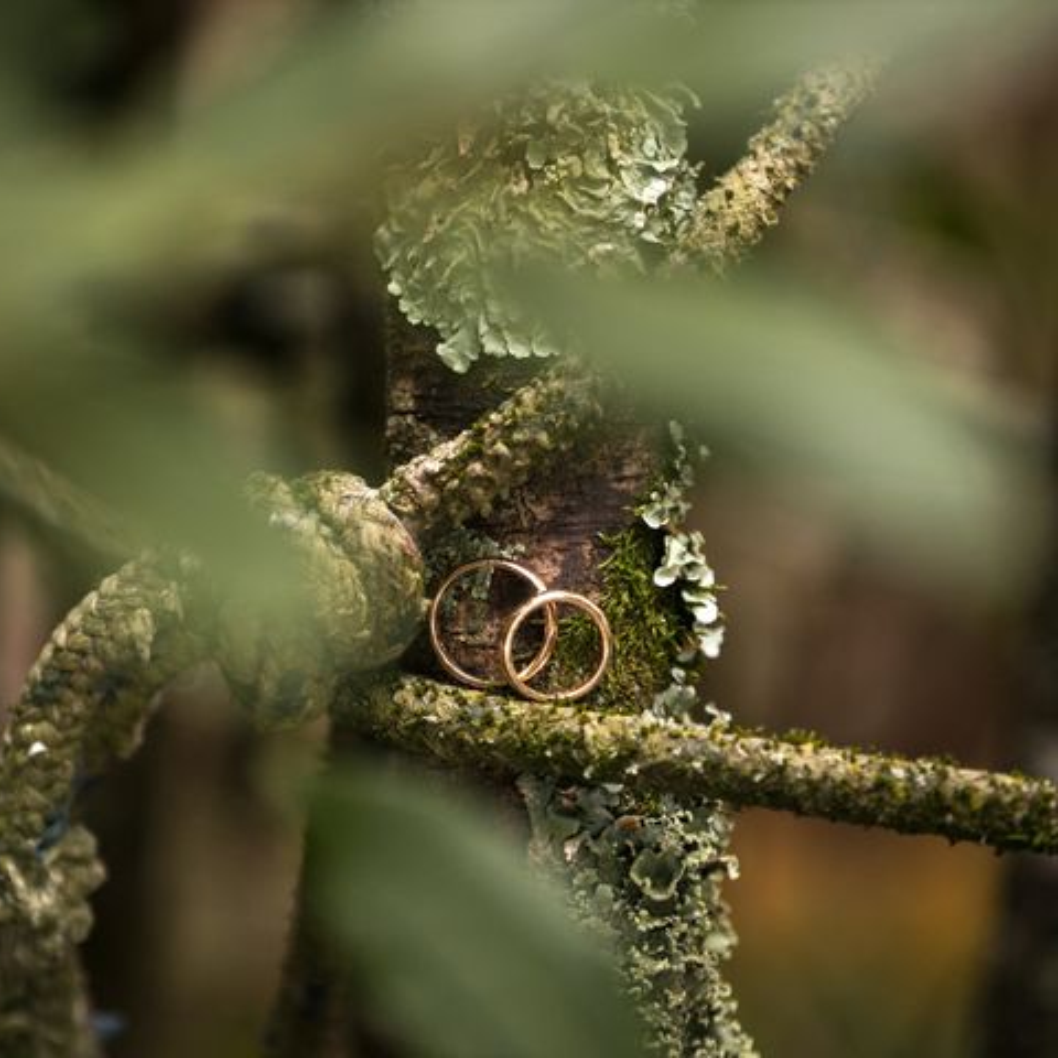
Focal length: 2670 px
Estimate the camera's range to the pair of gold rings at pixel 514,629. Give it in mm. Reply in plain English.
About 451 mm from the camera.
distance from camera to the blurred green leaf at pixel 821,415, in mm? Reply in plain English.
Roughly 278 mm from the viewpoint.
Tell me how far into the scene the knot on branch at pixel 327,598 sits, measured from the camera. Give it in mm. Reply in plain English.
I'd say 436 mm.
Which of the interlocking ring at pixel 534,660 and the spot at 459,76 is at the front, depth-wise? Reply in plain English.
The spot at 459,76 is closest.
